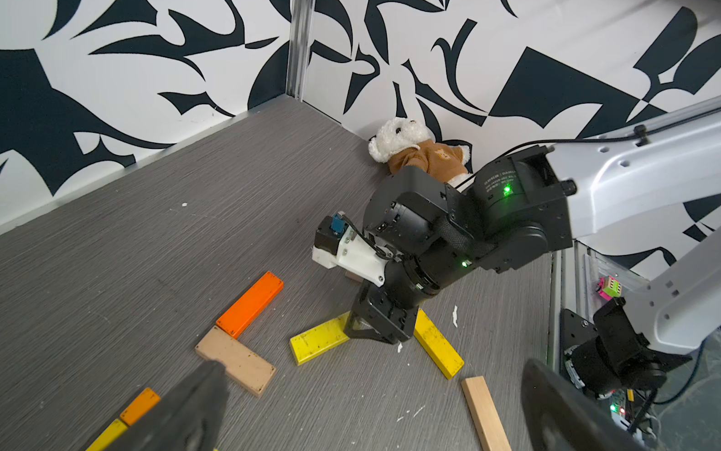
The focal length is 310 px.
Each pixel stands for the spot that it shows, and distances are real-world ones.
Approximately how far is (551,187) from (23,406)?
505mm

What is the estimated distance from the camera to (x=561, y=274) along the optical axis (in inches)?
24.31

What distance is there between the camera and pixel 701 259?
305 mm

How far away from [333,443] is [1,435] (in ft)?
0.988

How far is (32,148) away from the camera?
1.336 ft

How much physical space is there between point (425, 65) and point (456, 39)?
8.0 centimetres

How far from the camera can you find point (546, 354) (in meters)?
0.493

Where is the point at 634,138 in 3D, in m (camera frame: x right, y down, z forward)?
(0.199, -0.059, 0.215)

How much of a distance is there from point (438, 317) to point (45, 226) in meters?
0.561

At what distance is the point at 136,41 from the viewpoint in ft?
1.472

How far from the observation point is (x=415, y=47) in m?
0.641

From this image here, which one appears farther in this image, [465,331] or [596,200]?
[465,331]

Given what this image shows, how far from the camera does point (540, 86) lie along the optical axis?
57.1 cm

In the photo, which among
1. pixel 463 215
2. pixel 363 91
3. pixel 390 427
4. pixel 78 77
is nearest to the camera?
pixel 463 215

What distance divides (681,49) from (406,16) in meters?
0.464

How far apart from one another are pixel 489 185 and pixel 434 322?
10.84 inches

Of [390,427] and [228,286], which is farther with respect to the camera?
[228,286]

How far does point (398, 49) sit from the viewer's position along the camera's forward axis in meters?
0.661

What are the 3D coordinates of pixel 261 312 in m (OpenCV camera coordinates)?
(-0.131, 0.107, 0.418)

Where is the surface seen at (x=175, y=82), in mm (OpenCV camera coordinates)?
(-331, -240, 537)

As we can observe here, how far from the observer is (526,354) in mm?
483

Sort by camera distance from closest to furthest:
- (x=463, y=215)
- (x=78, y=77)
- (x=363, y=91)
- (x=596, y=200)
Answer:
(x=596, y=200), (x=463, y=215), (x=78, y=77), (x=363, y=91)

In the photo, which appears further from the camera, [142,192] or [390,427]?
[142,192]
